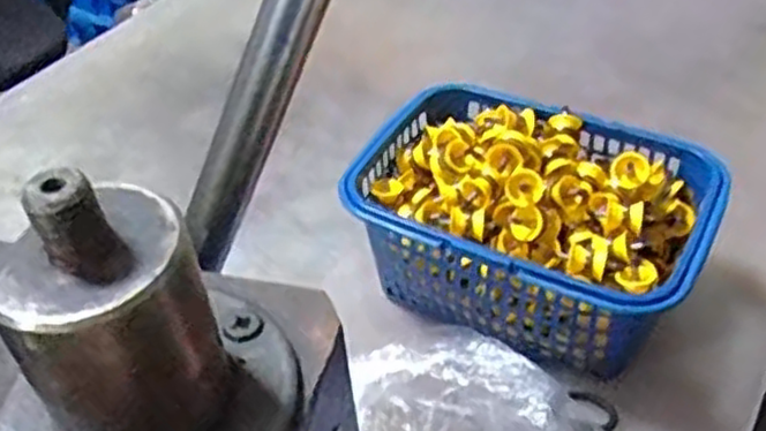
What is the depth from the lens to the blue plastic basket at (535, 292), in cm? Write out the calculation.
Opposite edges: (344, 173), (698, 276)
Real size across the line of sight ≈ 27.4 cm
Apparent size = √((698 - 344)² + (276 - 173)²) = 369 px
Focal length ≈ 820 px
Depth = focal length × real size / apparent size = 820 × 27.4 / 369 = 60.9 cm
